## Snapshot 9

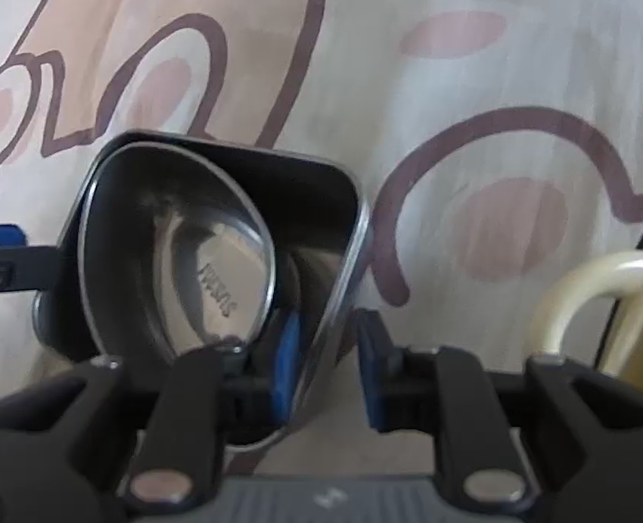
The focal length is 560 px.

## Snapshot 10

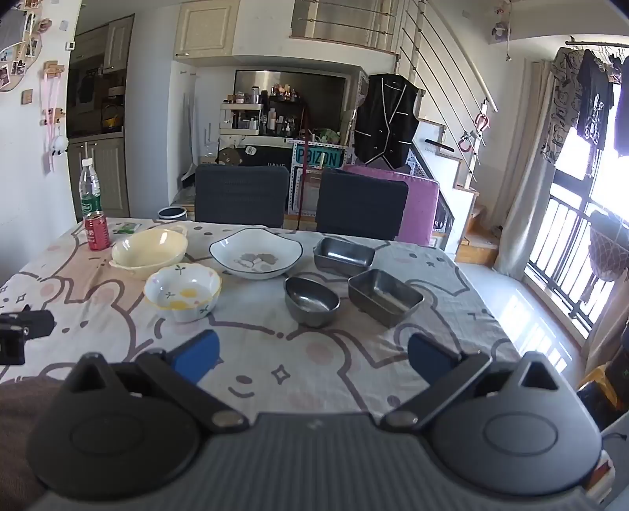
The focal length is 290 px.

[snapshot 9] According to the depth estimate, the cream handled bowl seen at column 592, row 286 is 13.0 cm from the camera.
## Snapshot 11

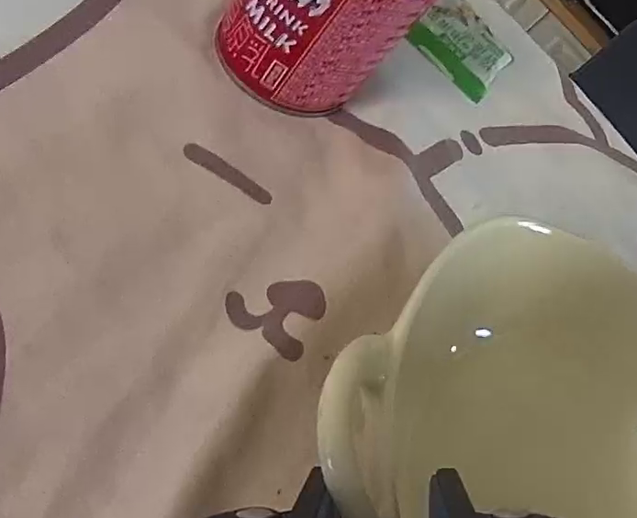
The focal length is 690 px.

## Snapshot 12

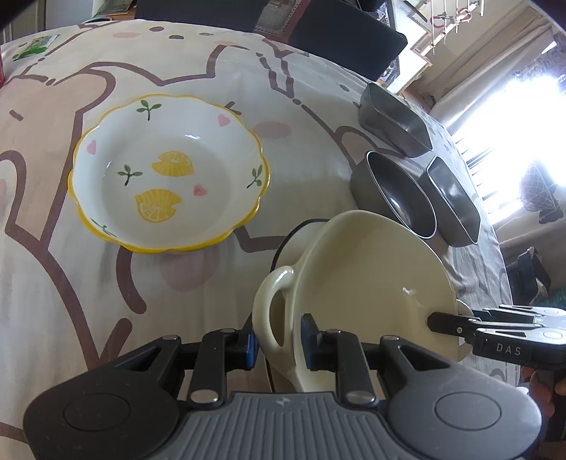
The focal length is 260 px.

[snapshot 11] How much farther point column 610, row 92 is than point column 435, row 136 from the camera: 40.5 cm.
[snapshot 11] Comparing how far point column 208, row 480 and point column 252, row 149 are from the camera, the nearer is point column 208, row 480.
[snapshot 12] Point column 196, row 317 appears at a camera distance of 17.6 cm.
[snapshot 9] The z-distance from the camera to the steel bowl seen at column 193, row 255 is 22.1 cm.
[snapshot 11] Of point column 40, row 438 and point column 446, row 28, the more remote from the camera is point column 446, row 28.
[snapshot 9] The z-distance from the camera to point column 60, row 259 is 20.4 cm.
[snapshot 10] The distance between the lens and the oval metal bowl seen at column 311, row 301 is 54.7 cm.
